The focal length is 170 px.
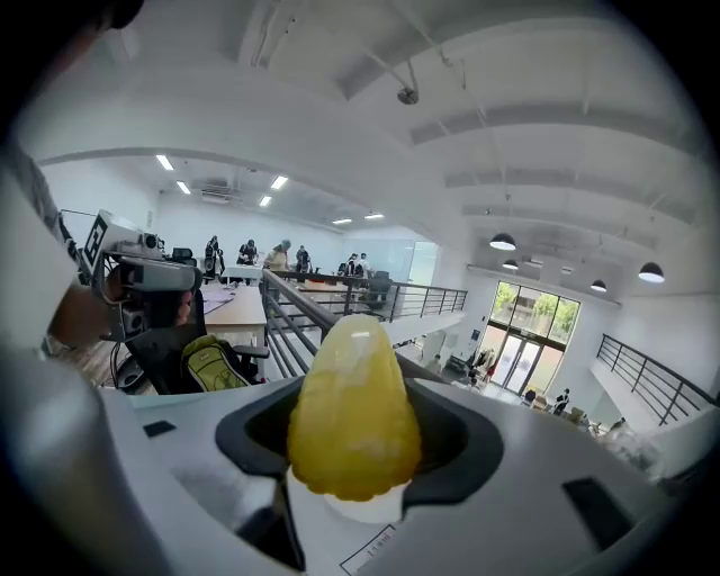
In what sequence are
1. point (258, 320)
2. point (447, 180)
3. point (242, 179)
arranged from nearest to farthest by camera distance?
point (258, 320) → point (447, 180) → point (242, 179)

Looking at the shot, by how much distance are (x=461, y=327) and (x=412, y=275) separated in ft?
12.17

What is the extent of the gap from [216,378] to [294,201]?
6242 mm

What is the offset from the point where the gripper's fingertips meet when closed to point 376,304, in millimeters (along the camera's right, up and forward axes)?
(360, -208, 3513)

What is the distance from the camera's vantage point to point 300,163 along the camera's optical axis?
168.9 centimetres

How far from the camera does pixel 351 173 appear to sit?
212.5cm

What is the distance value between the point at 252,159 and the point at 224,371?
6.562ft

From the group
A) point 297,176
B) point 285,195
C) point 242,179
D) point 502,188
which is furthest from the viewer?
point 285,195

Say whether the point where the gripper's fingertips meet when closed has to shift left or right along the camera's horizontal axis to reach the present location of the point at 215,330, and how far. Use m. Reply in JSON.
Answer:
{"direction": "left", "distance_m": 0.902}

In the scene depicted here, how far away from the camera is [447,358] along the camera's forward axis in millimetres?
6969

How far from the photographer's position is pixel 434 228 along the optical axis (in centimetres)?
373.5

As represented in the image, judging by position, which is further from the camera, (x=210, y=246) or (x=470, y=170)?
(x=210, y=246)

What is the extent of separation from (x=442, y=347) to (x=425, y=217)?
19.851 ft

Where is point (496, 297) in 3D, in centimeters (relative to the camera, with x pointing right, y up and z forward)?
(543.2, -21.3, 569.4)

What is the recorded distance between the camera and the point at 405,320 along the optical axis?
156.87 inches

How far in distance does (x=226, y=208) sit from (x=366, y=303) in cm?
562.3

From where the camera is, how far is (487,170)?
8.382ft

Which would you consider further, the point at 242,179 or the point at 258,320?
the point at 242,179

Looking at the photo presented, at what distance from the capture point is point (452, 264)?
5.37 meters

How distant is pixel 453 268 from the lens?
18.016 ft

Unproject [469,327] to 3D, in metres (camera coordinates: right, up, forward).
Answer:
(4.645, -1.513, 6.397)

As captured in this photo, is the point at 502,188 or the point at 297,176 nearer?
the point at 297,176

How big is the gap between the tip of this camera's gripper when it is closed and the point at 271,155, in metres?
2.29

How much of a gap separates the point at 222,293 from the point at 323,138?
7.244 feet

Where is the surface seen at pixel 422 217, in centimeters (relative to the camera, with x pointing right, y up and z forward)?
(133.4, 158.9, 333.5)

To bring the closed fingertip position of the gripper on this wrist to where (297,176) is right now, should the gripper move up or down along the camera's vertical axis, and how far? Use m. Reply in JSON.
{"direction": "up", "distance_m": 1.449}

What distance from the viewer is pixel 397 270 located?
5389 mm
